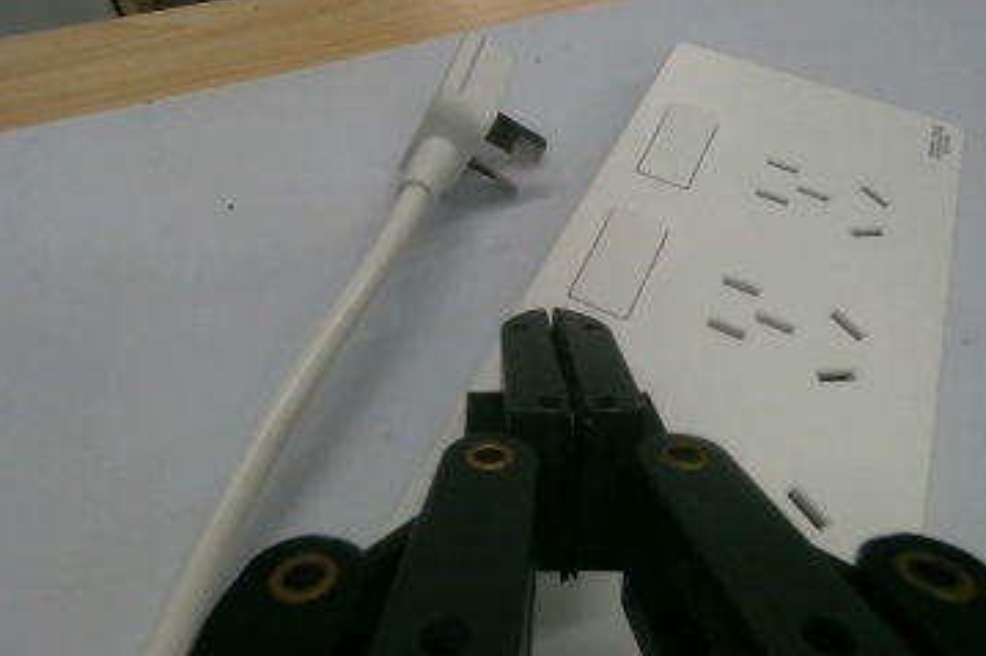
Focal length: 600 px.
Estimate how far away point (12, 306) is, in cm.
15.6
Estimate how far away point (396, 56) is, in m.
0.218
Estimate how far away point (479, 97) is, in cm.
15.6
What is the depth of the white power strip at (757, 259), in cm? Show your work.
True span ≈ 8.6 cm
Endpoints: (602, 167), (937, 367)
Apparent span = √((937 − 602)² + (367 − 167)²) = 390 px
Depth = focal length × true span / apparent span = 600 × 8.6 / 390 = 13.2 cm
